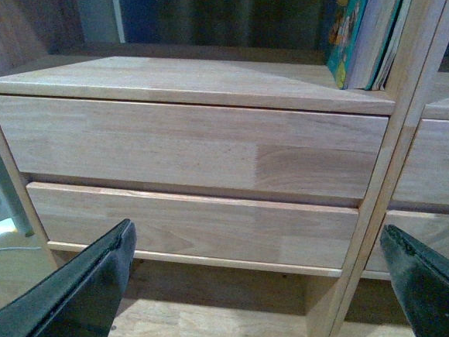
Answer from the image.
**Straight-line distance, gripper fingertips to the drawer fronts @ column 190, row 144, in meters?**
Approx. 0.347m

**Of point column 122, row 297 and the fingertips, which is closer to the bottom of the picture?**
Point column 122, row 297

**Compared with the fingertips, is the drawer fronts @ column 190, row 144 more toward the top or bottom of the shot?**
Top

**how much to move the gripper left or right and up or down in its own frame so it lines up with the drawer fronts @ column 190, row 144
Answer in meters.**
Left: 0.063m / down: 0.121m

